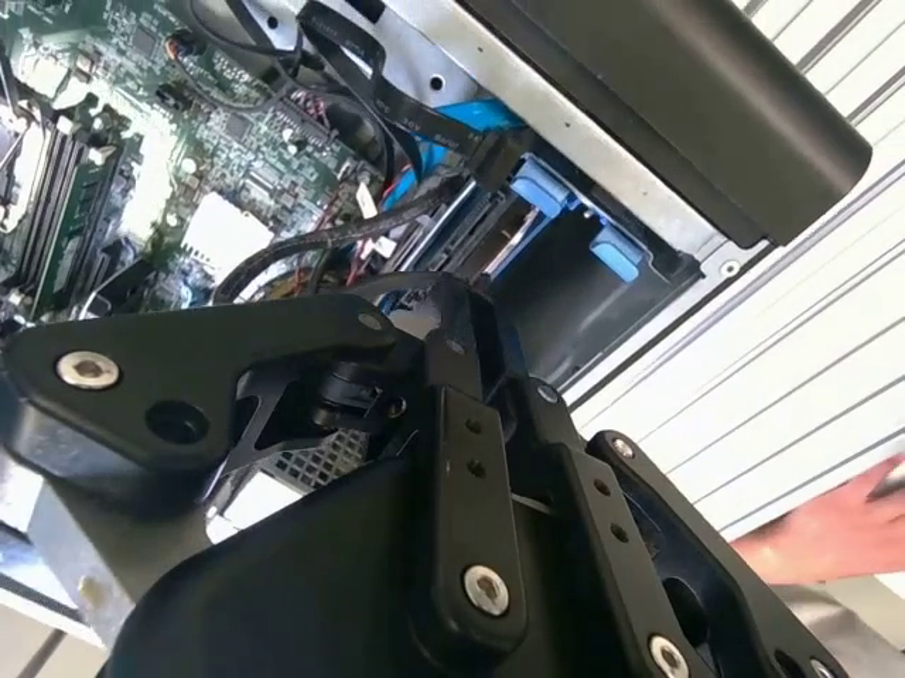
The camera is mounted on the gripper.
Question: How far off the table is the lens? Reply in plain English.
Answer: The lens's height over the table is 309 mm.

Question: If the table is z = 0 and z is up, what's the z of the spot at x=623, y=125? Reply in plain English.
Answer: Relative to the table, the height of the spot at x=623, y=125 is 158 mm.

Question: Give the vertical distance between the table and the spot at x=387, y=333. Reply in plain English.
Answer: Measured up from the table, the spot at x=387, y=333 is at 217 mm.

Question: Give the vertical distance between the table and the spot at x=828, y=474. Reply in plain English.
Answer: Measured up from the table, the spot at x=828, y=474 is at 0 mm.

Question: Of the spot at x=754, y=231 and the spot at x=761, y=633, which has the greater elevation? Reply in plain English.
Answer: Of the spot at x=754, y=231 and the spot at x=761, y=633, the spot at x=761, y=633 is higher.

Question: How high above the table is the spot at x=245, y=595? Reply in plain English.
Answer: Measured up from the table, the spot at x=245, y=595 is at 276 mm.

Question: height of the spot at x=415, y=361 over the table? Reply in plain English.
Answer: Relative to the table, the height of the spot at x=415, y=361 is 215 mm.

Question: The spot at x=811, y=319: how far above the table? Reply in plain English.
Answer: The spot at x=811, y=319 is 0 mm above the table.

